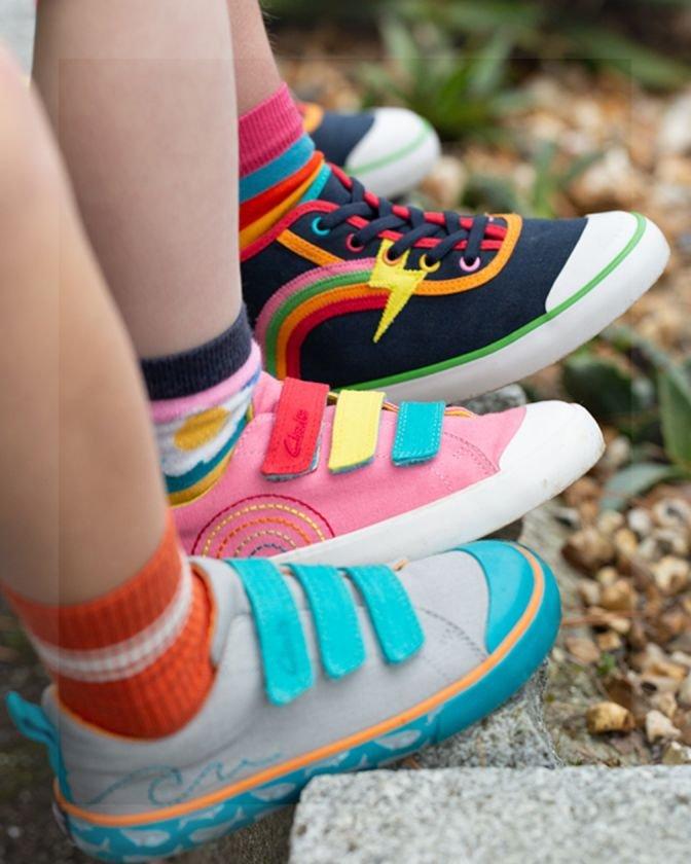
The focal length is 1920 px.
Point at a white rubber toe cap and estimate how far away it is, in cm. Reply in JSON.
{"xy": [613, 258], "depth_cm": 75.3}
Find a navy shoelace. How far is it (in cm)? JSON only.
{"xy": [407, 227], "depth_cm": 77.6}
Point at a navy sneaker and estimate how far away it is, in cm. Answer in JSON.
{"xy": [437, 291], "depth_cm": 75.7}
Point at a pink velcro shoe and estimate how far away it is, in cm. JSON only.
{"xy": [380, 476], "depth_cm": 68.2}
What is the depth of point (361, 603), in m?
0.634
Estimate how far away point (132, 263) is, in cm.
62.9
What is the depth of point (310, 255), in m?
0.757
